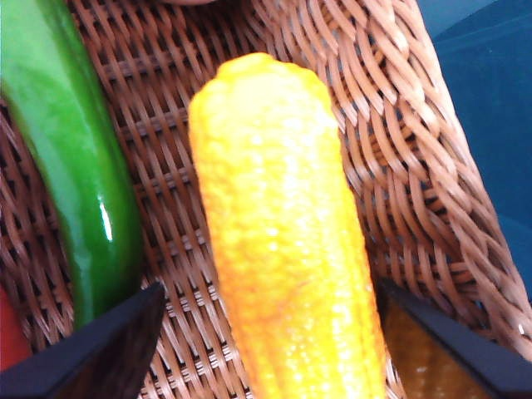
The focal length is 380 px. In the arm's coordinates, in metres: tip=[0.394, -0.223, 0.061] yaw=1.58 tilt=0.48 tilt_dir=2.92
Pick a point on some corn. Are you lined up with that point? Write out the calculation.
Corn: at (283, 241)
Going straight down, the gripper lands at: (275, 290)
Error right in the image ~ -0.002 m
Error up in the image ~ 0.016 m
Image right, in the arm's axes = (cos(yaw), sin(yaw)) = (cos(1.58), sin(1.58)) = (-0.009, 1.000)
Image up, in the arm's axes = (-sin(yaw), cos(yaw)) = (-1.000, -0.009)
Move = error right * image right + error up * image up = -0.002 * (-0.009, 1.000) + 0.016 * (-1.000, -0.009) = (-0.016, -0.002) m
Target = tip + move = (0.394, -0.223) + (-0.016, -0.002) = (0.378, -0.225) m
Length of the move = sqrt((-0.016)**2 + (-0.002)**2) = 0.016 m
Lined up (within 0.02 m)? 0.016 < 0.02, so yes
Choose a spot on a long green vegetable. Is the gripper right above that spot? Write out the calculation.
Long green vegetable: at (76, 166)
Going straight down, the gripper lands at: (275, 290)
Error right in the image ~ -0.061 m
Error up in the image ~ 0.039 m
Image right, in the arm's axes = (cos(yaw), sin(yaw)) = (cos(1.58), sin(1.58)) = (-0.009, 1.000)
Image up, in the arm's axes = (-sin(yaw), cos(yaw)) = (-1.000, -0.009)
Move = error right * image right + error up * image up = -0.061 * (-0.009, 1.000) + 0.039 * (-1.000, -0.009) = (-0.038, -0.061) m
Target = tip + move = (0.394, -0.223) + (-0.038, -0.061) = (0.356, -0.284) m
Length of the move = sqrt((-0.038)**2 + (-0.061)**2) = 0.072 m
Lined up (within 0.02 m)? 0.072 >= 0.02, so no
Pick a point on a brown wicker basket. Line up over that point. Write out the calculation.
Brown wicker basket: at (399, 166)
Going straight down, the gripper lands at: (275, 290)
Error right in the image ~ 0.033 m
Error up in the image ~ 0.038 m
Image right, in the arm's axes = (cos(yaw), sin(yaw)) = (cos(1.58), sin(1.58)) = (-0.009, 1.000)
Image up, in the arm's axes = (-sin(yaw), cos(yaw)) = (-1.000, -0.009)
Move = error right * image right + error up * image up = 0.033 * (-0.009, 1.000) + 0.038 * (-1.000, -0.009) = (-0.038, 0.033) m
Target = tip + move = (0.394, -0.223) + (-0.038, 0.033) = (0.356, -0.190) m
Length of the move = sqrt((-0.038)**2 + 0.033**2) = 0.050 m
Lined up to begin with (within 0.02 m)? 0.050 >= 0.02, so no
